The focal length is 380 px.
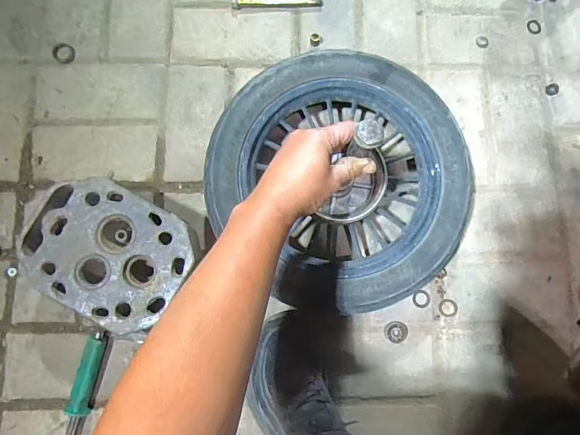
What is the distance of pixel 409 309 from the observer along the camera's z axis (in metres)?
0.554

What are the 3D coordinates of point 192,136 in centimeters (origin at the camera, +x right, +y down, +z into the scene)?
(-14.8, -12.4, 58.3)

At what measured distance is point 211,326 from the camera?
25.3 cm

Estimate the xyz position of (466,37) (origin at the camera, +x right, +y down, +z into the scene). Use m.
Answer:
(0.288, -0.294, 0.627)

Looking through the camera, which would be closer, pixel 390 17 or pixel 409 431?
pixel 409 431

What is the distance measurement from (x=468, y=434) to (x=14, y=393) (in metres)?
0.624

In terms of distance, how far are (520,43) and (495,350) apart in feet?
1.599

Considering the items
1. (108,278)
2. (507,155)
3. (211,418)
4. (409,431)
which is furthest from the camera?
(507,155)

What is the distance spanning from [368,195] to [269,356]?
0.841 ft

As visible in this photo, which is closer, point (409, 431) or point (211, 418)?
point (211, 418)

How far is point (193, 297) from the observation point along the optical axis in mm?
266

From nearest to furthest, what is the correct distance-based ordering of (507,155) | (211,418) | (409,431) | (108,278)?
(211,418)
(108,278)
(409,431)
(507,155)

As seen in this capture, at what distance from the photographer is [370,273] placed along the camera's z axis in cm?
49.3

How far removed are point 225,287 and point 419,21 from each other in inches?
22.50

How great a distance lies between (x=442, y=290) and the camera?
56.1 cm

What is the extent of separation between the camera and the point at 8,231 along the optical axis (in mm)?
550

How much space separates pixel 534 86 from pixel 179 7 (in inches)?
22.84

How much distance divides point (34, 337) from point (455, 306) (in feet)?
1.954

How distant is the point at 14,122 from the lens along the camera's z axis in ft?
1.907

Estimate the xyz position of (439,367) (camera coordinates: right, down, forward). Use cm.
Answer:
(21.2, 21.3, 54.4)

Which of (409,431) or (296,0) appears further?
(296,0)

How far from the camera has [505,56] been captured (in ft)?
2.040

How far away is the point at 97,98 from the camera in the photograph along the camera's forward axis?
0.590 m
